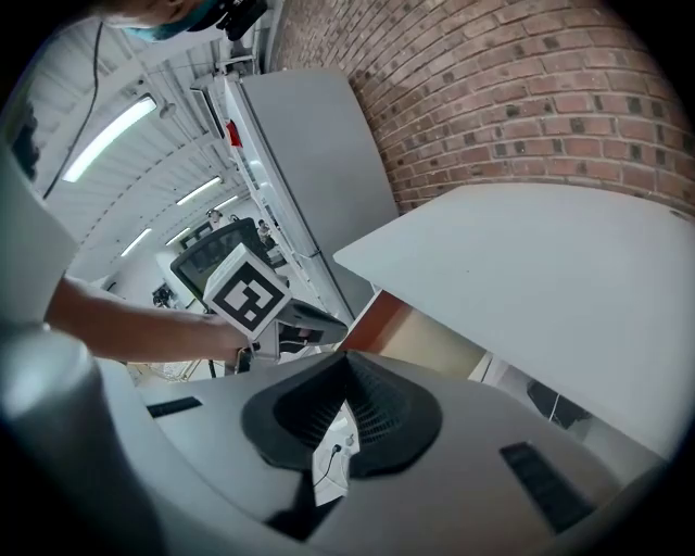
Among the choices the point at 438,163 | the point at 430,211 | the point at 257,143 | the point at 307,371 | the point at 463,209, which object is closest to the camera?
the point at 307,371

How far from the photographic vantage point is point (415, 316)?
421 mm

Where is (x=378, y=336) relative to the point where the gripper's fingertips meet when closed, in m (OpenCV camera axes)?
(0.101, 0.128, 0.368)

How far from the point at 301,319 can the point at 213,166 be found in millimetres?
4858

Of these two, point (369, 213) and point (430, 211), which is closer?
point (430, 211)

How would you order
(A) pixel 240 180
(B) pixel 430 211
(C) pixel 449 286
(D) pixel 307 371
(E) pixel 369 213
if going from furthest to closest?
(A) pixel 240 180 → (E) pixel 369 213 → (B) pixel 430 211 → (C) pixel 449 286 → (D) pixel 307 371

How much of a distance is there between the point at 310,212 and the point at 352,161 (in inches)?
12.43

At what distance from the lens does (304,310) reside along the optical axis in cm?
24.7

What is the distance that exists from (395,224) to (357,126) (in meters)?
0.614

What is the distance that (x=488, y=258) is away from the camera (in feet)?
0.561

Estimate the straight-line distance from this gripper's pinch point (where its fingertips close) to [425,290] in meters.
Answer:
0.125

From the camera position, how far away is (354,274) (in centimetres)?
81.8

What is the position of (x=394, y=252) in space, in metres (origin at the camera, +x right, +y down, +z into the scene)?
(0.084, -0.042, 0.283)

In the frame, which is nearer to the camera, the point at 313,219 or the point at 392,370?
the point at 392,370

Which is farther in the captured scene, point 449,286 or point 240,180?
point 240,180

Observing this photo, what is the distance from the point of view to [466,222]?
274 millimetres

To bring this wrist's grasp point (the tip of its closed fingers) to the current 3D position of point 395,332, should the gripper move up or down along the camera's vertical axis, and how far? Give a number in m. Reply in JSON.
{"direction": "down", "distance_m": 0.106}

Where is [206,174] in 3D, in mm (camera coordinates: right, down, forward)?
(-3413, -2483, 2887)

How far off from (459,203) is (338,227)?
0.486 meters

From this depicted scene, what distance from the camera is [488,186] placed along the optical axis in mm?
421

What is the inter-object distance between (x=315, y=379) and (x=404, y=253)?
0.242 m

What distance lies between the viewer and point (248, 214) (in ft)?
16.029

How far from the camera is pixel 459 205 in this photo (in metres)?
0.359

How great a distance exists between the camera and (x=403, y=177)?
0.762 meters

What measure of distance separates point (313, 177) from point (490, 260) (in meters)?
0.660

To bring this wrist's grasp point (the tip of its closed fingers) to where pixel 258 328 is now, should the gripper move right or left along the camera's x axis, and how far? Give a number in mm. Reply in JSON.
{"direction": "left", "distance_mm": 86}

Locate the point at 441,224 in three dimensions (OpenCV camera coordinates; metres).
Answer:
(0.196, -0.108, 0.307)
